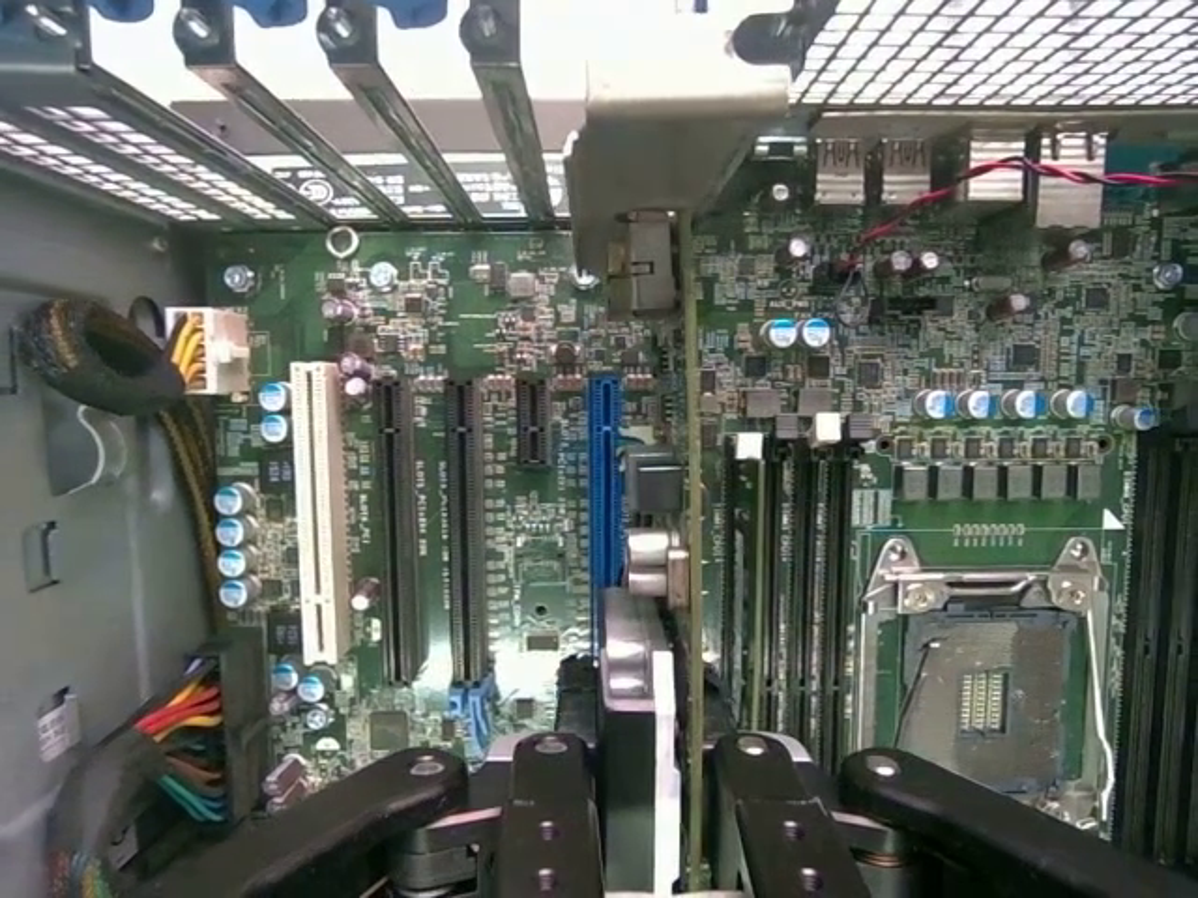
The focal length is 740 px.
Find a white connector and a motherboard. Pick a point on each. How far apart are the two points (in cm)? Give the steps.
White connector: pixel (322, 528), depth ≈ 20.5 cm
Motherboard: pixel (925, 403), depth ≈ 20.8 cm
Offset across the image ≈ 17.3 cm
Depth offset = 20.8 − 20.5 = 0.3 cm
Distance = √(offset across the image² + depth offset²) = √(17.3² + 0.3²) = 17.3 cm
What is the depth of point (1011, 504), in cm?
21.8
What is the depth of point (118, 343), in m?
0.169
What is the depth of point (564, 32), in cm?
10.4
